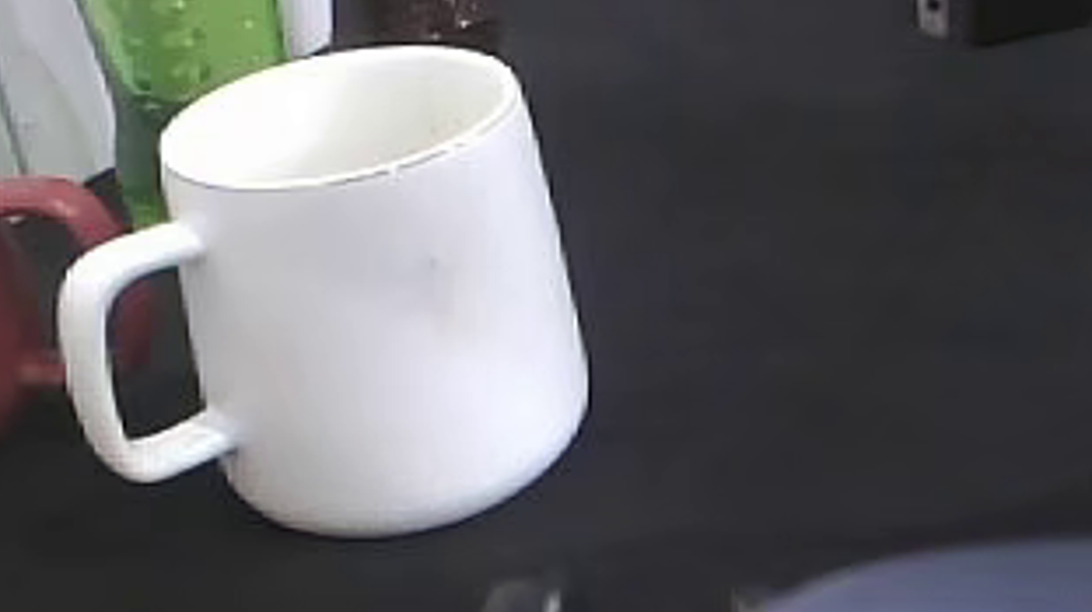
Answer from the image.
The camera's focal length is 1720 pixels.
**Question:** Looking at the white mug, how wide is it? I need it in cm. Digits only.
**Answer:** 11.1

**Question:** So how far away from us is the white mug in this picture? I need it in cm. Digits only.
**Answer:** 36.2

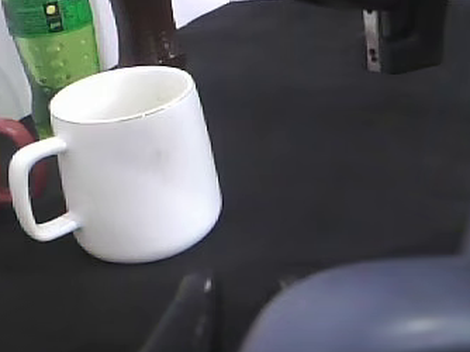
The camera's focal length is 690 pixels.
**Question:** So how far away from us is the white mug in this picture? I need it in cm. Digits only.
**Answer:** 36.2

